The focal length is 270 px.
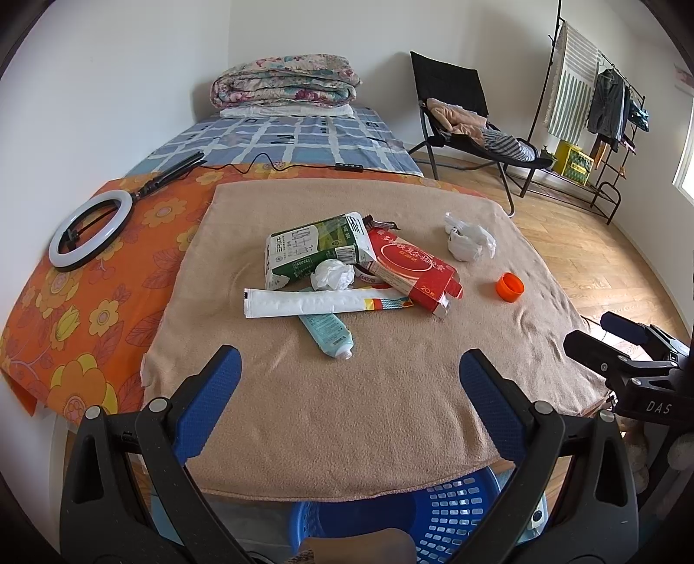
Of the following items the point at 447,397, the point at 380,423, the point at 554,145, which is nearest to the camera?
the point at 380,423

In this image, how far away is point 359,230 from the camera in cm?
34.1

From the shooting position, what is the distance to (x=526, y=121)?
1503 mm

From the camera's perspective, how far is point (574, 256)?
1117mm

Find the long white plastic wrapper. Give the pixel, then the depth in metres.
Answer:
(312,301), 0.290 metres

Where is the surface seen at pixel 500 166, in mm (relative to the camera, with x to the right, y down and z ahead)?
(912, -640, 1316)

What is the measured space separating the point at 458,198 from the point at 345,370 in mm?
491

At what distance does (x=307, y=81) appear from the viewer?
102.0 cm

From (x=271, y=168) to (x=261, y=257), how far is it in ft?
1.075

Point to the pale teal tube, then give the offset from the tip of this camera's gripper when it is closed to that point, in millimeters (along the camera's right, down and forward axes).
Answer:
[332, 336], offset (-16, 31, 145)

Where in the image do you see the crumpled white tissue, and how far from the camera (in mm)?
(332, 275), 281 mm

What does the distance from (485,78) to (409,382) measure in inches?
81.81

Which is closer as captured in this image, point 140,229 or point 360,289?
point 360,289

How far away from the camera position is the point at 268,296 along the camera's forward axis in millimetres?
277

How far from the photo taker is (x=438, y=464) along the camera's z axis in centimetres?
19.8

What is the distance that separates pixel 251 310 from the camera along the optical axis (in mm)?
261

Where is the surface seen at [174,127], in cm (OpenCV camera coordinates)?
(-78.5, -66.2, 88.5)

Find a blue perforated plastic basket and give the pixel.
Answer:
(450,516)

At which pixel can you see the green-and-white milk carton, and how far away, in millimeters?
(312,250), 318 millimeters

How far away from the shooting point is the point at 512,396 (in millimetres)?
71

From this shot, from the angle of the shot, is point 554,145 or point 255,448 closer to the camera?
point 255,448

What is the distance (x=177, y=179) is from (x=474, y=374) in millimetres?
700

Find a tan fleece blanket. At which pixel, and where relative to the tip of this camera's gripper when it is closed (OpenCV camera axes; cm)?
(347, 412), offset (0.0, 9.8, 10.1)
